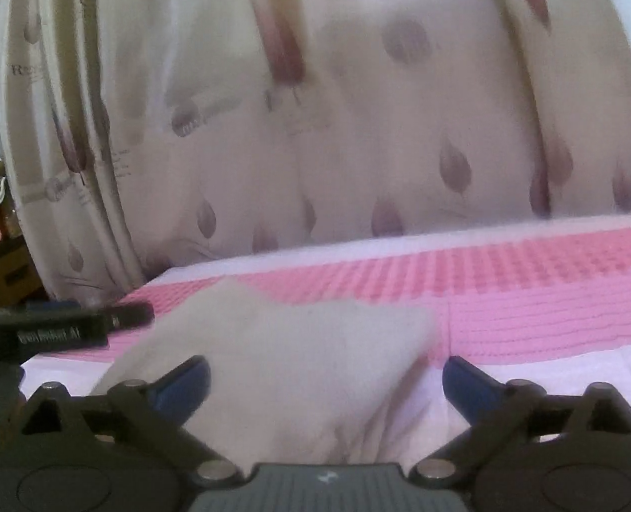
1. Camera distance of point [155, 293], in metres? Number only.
0.689
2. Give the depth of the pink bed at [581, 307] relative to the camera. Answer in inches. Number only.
10.9
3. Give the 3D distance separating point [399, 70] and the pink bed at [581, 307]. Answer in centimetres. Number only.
46.0
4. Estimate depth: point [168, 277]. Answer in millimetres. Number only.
781
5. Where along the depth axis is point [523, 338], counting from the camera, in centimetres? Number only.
26.6
